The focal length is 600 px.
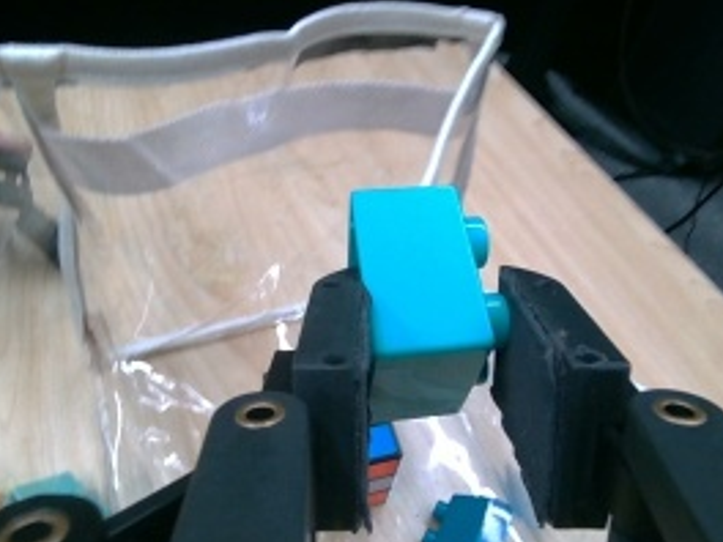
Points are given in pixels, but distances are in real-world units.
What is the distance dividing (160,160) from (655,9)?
1535 millimetres

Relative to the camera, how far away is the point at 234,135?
25.0 centimetres

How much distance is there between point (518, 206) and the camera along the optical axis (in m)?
0.47

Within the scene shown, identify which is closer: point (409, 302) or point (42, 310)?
point (409, 302)

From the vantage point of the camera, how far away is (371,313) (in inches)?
3.32

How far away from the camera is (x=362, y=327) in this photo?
0.256 feet

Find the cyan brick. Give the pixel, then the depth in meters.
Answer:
[420, 286], 0.086 meters

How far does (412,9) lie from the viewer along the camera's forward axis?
0.775ft

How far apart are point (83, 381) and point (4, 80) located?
207 millimetres

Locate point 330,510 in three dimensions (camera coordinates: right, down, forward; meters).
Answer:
(-0.004, 0.028, 0.070)

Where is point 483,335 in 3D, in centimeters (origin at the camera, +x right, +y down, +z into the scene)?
(1.7, 0.9, 8.3)

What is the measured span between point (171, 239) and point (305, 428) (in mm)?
371

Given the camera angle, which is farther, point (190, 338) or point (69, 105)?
point (69, 105)

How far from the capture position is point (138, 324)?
1.194ft

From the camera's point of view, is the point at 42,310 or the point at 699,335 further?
the point at 699,335

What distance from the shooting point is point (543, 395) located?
0.07 meters

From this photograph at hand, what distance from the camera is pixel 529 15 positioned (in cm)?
153.2

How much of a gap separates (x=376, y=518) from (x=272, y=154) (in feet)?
0.96
